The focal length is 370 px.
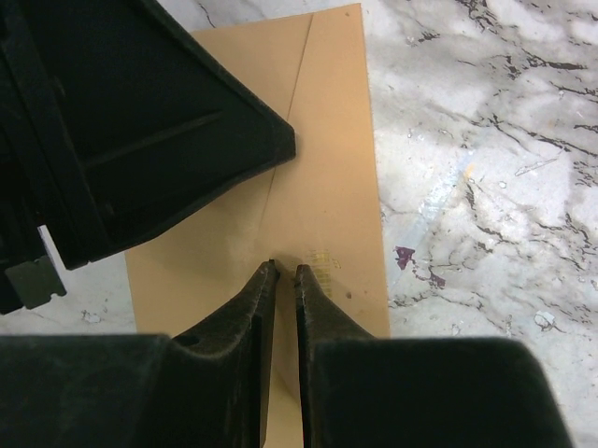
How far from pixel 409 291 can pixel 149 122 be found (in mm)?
115

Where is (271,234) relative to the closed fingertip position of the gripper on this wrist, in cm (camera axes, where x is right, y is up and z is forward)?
(-0.7, 1.6, 0.2)

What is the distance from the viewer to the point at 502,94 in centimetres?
13.9

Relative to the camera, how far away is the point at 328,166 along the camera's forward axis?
5.78 inches

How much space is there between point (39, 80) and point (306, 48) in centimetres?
10.1

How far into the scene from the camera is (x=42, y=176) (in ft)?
0.239

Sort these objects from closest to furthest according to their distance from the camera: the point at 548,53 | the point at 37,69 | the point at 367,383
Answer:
the point at 367,383 → the point at 37,69 → the point at 548,53

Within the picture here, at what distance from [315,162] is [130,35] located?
0.258ft

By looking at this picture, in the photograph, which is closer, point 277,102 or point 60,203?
point 60,203

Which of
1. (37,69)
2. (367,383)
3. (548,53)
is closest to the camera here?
(367,383)

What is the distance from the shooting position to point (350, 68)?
14.2 cm

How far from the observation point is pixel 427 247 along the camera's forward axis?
14.8cm

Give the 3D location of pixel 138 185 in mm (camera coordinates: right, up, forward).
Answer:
(-44, 11, 99)

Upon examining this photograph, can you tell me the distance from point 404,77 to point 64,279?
17.0 centimetres

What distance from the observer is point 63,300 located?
16.5cm

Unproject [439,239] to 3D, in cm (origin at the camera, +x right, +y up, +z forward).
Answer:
(5.6, -0.5, 14.7)

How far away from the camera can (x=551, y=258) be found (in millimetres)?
144

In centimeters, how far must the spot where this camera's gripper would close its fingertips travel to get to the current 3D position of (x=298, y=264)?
0.6

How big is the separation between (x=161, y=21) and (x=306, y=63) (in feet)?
0.226

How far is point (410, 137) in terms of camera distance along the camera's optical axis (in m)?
0.144

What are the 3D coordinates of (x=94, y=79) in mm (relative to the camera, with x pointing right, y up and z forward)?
(-48, 34, 84)

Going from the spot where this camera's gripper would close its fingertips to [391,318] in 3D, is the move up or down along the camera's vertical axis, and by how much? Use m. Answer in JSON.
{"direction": "down", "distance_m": 0.019}

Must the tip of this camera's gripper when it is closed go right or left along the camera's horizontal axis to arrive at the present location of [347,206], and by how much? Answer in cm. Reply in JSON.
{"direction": "right", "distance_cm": 2.4}

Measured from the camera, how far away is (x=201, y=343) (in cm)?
7.4

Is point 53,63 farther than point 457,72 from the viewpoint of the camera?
No

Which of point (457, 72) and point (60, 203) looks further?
point (457, 72)

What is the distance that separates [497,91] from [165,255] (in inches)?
5.87
